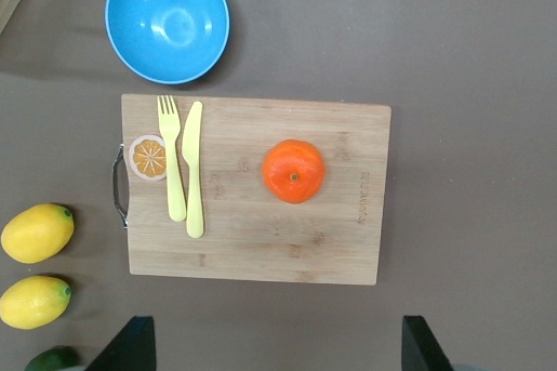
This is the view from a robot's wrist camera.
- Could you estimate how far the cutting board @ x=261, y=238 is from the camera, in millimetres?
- About 549 millimetres
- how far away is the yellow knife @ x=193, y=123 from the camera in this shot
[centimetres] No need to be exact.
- About 52 centimetres
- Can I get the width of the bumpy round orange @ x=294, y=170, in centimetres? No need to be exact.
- About 7 centimetres
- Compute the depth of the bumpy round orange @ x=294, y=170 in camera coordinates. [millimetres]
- About 470 millimetres
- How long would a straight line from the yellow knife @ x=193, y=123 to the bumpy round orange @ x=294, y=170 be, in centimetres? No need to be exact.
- About 15 centimetres
